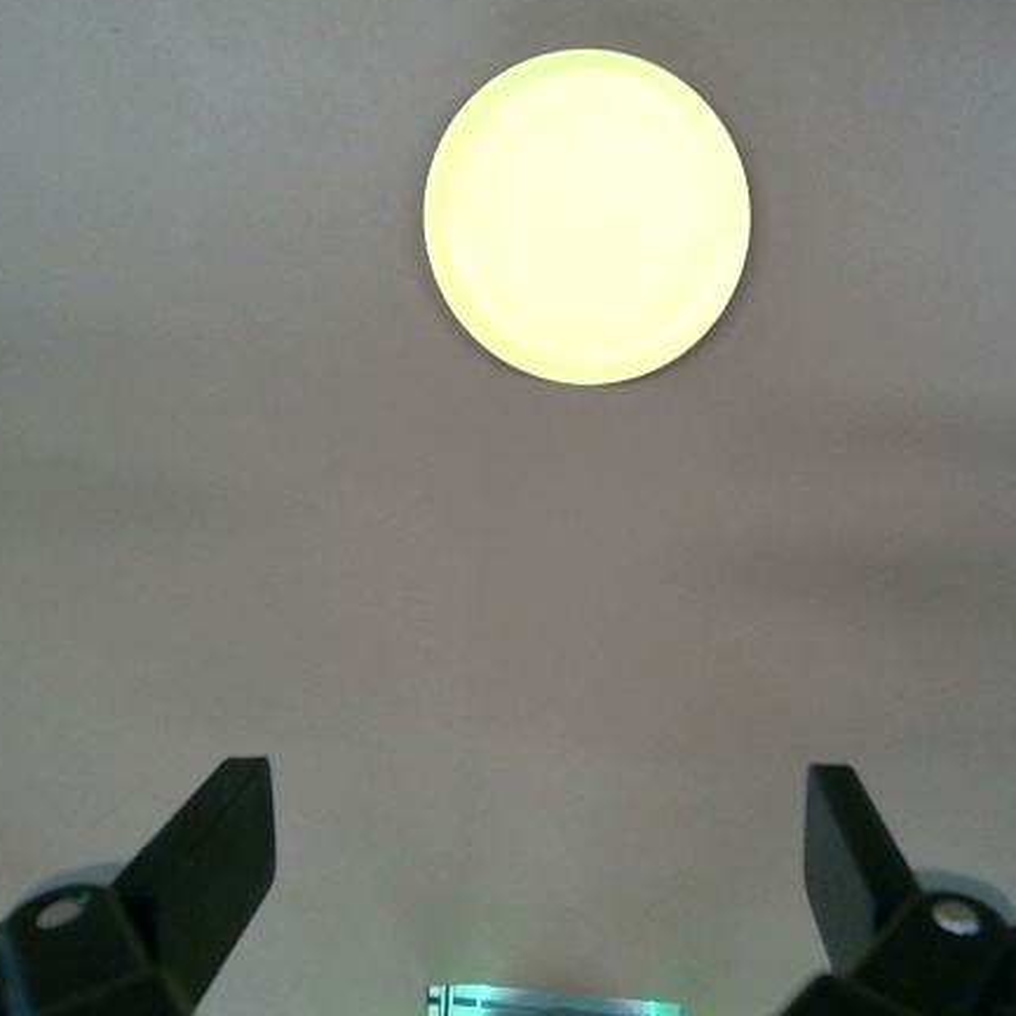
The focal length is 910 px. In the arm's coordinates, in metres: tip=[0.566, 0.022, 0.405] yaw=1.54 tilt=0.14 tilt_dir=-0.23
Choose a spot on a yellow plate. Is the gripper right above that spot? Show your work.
Yellow plate: at (585, 184)
Going straight down, the gripper lands at: (601, 391)
Offset right in the picture ≈ -0.007 m
Offset up in the picture ≈ 0.121 m
Picture right, in the arm's axes = (cos(yaw), sin(yaw)) = (cos(1.54), sin(1.54)) = (0.031, 1.000)
Picture up, in the arm's axes = (-sin(yaw), cos(yaw)) = (-1.000, 0.031)
Move = offset right * picture right + offset up * picture up = -0.007 * (0.031, 1.000) + 0.121 * (-1.000, 0.031) = (-0.121, -0.003) m
Target = tip + move = (0.566, 0.022) + (-0.121, -0.003) = (0.445, 0.019) m
Length of the move = sqrt((-0.121)^2 + (-0.003)^2) = 0.121 m
Lined up (within 0.02 m)? 0.121 >= 0.02, so no
